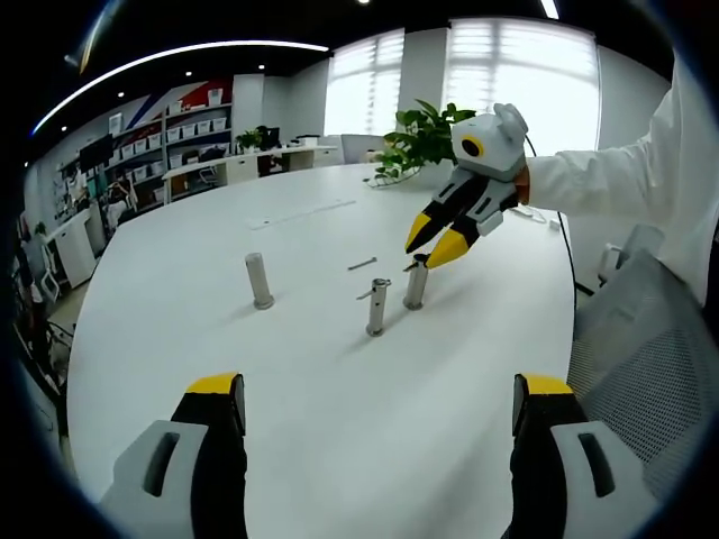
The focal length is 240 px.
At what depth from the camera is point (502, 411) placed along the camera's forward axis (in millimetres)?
167

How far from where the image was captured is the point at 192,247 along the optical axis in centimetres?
37.2

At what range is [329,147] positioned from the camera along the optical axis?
2.903 m

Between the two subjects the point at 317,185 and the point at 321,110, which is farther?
the point at 321,110

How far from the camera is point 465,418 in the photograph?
0.542ft

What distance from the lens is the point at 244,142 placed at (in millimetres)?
2446

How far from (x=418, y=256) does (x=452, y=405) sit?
15.7 cm

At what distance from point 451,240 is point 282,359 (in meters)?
0.205

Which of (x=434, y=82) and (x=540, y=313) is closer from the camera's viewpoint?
(x=540, y=313)

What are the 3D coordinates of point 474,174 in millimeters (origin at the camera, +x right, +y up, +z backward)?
(118, 118, -246)

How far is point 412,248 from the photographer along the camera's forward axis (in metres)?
0.267

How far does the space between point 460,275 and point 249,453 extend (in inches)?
13.73

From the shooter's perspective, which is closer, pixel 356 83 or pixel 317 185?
pixel 317 185

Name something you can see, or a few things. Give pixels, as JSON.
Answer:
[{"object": "mesh office chair", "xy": [640, 371]}]

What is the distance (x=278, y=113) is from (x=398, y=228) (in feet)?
17.771

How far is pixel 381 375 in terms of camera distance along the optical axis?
0.202 metres

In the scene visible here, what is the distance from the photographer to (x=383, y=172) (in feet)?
2.515

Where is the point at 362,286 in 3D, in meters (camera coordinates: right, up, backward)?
(-0.016, -0.017, -0.311)
